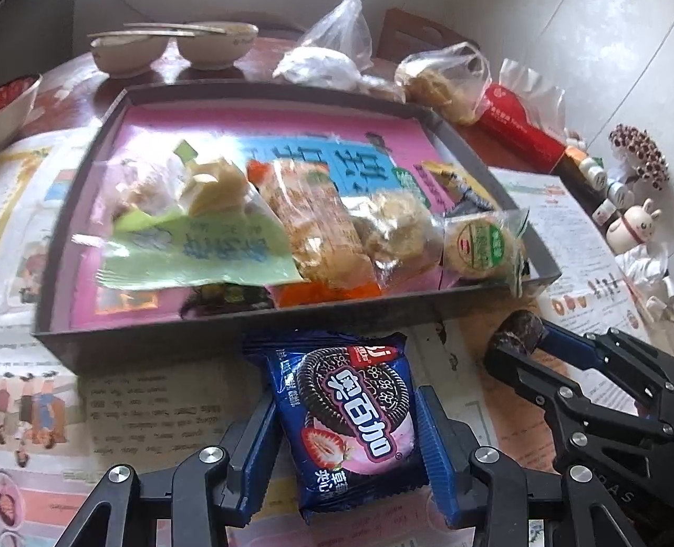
[INFO] greater camera distance (point 420,440, point 473,338): point 473,338
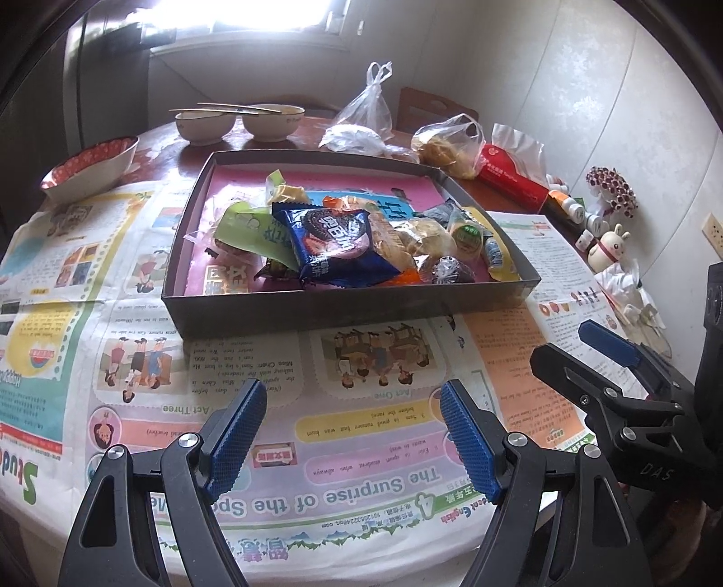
[INFO] greater camera distance (point 205,105, point 358,523): point 205,105
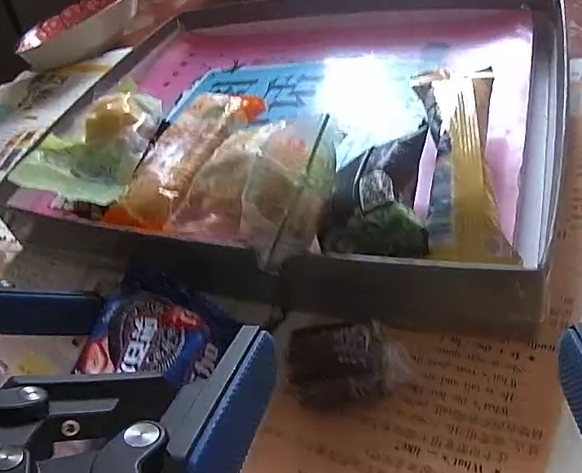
[INFO] greater camera distance (point 536,66, point 389,80): point 389,80
